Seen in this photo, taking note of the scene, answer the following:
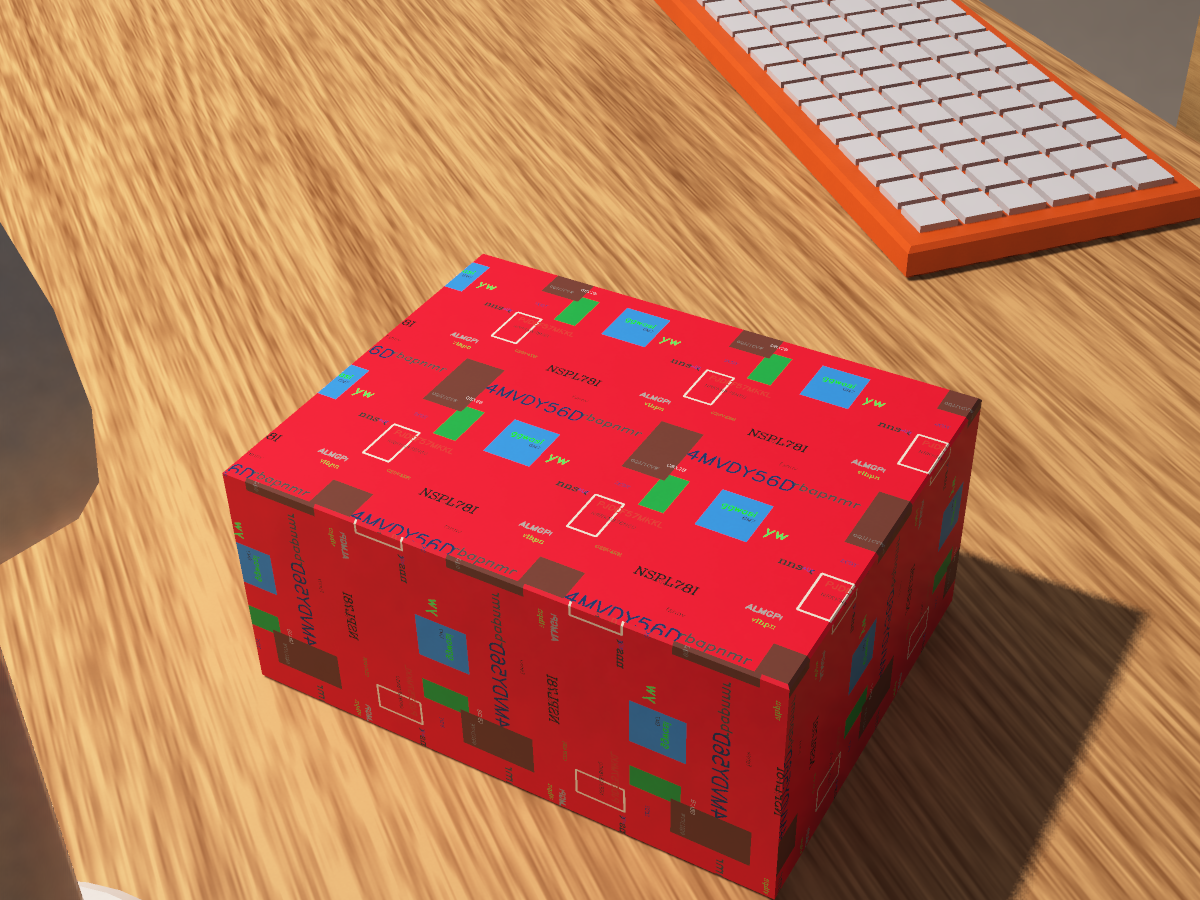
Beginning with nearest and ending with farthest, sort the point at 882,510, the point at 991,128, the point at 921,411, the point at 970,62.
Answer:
the point at 882,510 → the point at 921,411 → the point at 991,128 → the point at 970,62

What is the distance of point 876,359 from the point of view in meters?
0.599

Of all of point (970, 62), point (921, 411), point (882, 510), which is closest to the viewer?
point (882, 510)

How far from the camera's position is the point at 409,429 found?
1.466ft

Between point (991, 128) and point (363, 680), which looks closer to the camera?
point (363, 680)

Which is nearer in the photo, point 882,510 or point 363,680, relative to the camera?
point 882,510

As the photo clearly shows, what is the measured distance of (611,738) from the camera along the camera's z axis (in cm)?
41.2

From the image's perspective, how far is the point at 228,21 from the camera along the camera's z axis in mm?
844

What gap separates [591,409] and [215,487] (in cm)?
15.8

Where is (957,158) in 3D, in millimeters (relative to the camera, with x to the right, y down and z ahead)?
(145, -118, 681)

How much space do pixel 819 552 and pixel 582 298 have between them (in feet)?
0.421

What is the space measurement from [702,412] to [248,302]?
250 millimetres

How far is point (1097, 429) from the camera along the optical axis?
565mm

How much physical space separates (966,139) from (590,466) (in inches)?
13.02

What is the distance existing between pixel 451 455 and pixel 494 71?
0.398 metres

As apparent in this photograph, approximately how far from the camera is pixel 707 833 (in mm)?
414

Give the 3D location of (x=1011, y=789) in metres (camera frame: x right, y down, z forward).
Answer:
(0.108, 0.089, 0.442)

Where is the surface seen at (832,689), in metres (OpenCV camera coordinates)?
(0.056, 0.057, 0.404)

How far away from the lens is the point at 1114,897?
41.4 cm

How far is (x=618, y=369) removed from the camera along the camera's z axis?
0.467 metres

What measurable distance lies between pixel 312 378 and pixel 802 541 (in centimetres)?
24.6

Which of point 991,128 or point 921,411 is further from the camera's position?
point 991,128

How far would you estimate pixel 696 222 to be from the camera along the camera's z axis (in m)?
0.678
